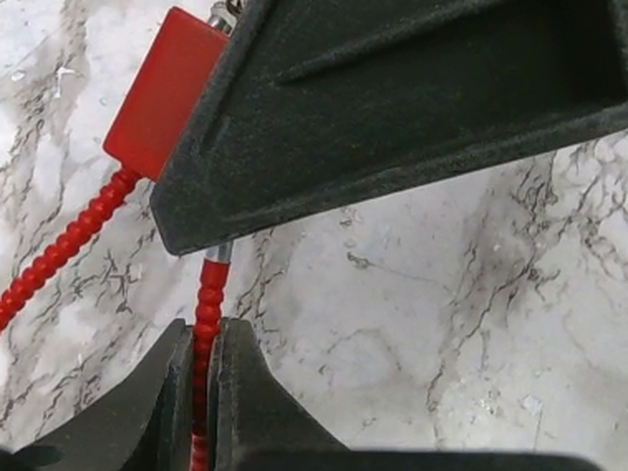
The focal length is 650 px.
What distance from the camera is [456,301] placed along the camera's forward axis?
26.4 centimetres

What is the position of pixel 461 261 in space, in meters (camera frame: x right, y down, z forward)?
(0.059, 0.011, 0.271)

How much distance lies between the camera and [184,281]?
247 mm

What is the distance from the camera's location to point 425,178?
10.8 centimetres

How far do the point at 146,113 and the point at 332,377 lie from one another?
0.149 metres

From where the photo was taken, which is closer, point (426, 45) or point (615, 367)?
point (426, 45)

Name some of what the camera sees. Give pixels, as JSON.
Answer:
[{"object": "red cable", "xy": [35, 271]}]

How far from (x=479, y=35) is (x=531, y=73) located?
1.0 cm

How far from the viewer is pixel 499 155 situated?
0.103 meters

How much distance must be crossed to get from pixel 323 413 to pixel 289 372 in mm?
20

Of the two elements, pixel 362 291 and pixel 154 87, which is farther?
pixel 362 291

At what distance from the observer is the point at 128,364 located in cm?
23.1

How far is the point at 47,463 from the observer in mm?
65

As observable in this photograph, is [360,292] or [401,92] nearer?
[401,92]

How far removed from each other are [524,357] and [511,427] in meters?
0.028

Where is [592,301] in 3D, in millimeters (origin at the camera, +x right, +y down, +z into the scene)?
(111, 27, 274)

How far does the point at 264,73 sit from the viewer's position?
11.0 cm

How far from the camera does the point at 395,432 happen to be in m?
0.240
